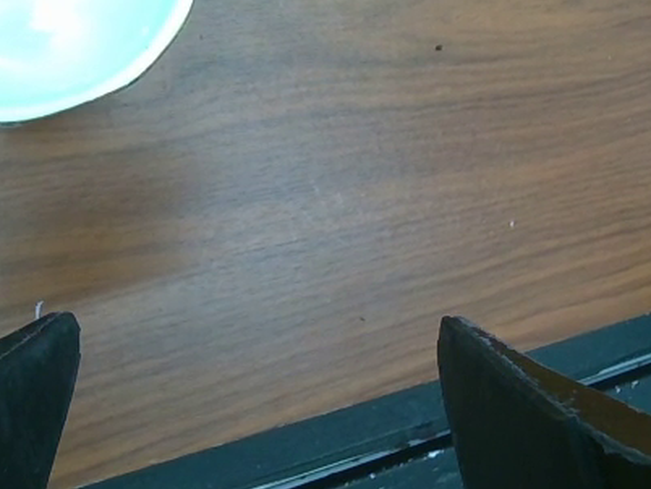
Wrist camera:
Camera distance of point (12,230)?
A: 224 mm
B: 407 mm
A
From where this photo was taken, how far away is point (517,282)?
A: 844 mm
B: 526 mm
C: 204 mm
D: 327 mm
D
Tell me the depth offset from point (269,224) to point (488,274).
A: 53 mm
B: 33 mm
A
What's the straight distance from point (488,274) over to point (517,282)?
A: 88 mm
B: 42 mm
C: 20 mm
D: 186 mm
C
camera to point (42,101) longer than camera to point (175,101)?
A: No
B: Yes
A
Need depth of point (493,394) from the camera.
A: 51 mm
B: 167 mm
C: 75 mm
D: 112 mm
D
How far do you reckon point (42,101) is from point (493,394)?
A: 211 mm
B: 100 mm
B
